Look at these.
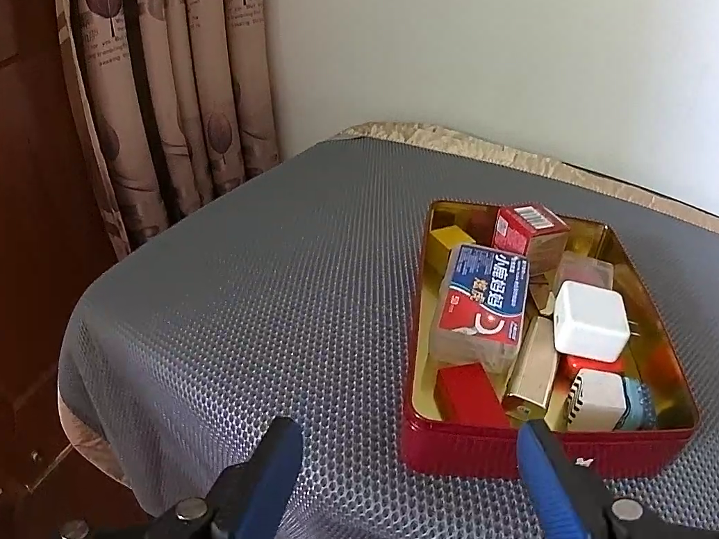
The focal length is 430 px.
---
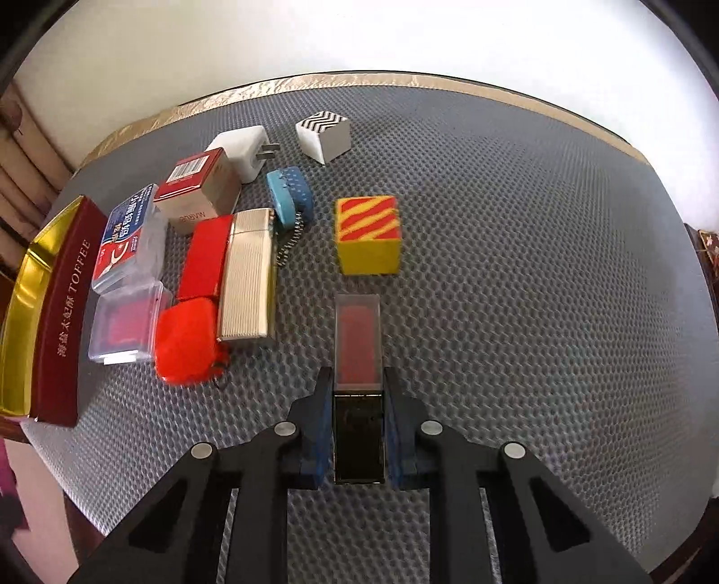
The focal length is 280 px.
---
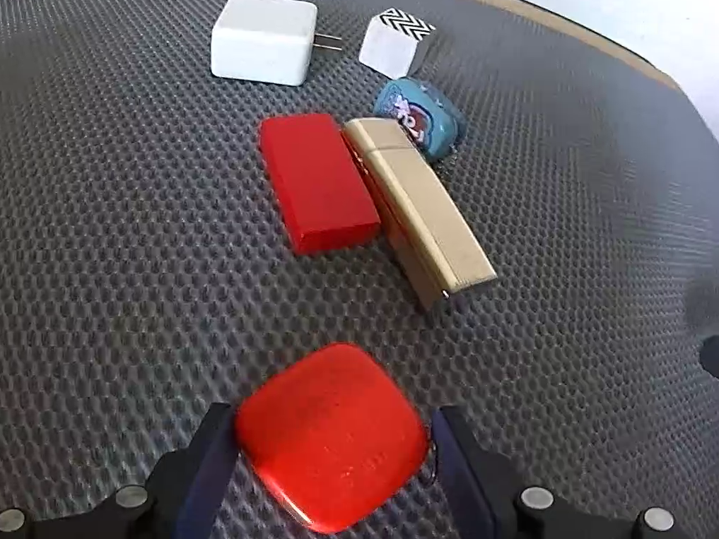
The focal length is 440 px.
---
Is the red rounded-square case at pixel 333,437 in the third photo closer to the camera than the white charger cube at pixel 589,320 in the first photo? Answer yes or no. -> Yes
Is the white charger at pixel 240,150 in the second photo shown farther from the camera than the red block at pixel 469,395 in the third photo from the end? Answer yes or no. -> No
